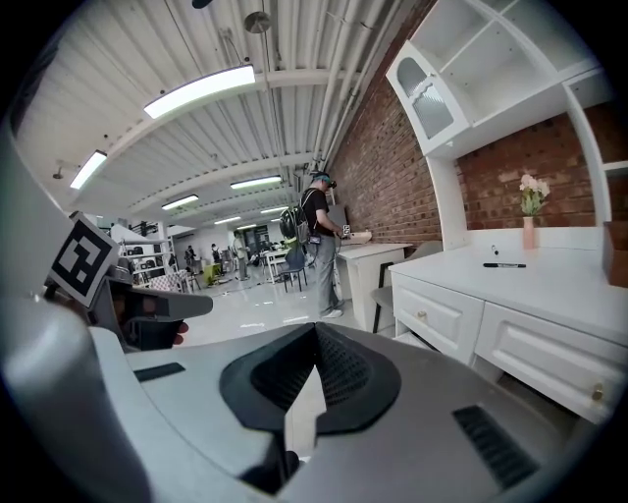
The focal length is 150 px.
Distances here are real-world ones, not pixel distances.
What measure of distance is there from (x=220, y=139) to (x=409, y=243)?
331.3cm

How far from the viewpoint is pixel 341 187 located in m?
2.77

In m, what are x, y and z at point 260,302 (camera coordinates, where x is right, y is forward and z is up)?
(-0.977, 2.455, -0.920)

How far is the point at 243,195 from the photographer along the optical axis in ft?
12.79

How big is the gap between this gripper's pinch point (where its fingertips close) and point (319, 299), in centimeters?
163.1

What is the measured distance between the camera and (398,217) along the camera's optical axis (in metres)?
1.37

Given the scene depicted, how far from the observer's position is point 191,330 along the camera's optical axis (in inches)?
63.85

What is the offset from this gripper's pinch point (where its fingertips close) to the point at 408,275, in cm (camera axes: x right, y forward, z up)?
(33.9, 36.9, -3.8)

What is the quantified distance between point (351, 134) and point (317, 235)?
5.465ft

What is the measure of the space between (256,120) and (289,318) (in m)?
3.01

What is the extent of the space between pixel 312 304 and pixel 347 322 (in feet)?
2.43

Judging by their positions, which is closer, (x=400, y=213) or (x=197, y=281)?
(x=400, y=213)

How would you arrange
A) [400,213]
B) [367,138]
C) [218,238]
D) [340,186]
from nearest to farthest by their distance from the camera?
[400,213]
[367,138]
[340,186]
[218,238]

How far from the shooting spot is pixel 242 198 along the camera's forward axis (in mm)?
3855

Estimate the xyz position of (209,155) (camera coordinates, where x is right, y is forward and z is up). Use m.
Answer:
(-2.159, 2.328, 1.920)

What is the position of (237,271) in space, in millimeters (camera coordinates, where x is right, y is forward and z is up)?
(-2260, 3997, -626)

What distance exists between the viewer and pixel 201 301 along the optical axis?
15.4 centimetres

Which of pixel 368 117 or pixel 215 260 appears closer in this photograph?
pixel 368 117

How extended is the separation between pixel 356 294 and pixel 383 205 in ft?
3.41

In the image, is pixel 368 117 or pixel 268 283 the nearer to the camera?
pixel 368 117

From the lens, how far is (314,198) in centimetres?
144.1

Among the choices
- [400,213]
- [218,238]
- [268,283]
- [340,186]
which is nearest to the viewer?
[400,213]

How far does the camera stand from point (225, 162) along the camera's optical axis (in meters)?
2.71

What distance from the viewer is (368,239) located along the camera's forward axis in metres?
2.04

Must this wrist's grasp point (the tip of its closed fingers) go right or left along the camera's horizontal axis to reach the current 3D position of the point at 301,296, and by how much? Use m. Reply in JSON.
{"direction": "left", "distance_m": 0.231}

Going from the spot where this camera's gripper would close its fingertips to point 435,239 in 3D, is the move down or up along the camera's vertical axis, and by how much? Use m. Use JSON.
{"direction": "up", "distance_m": 0.138}

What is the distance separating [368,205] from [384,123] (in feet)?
3.39
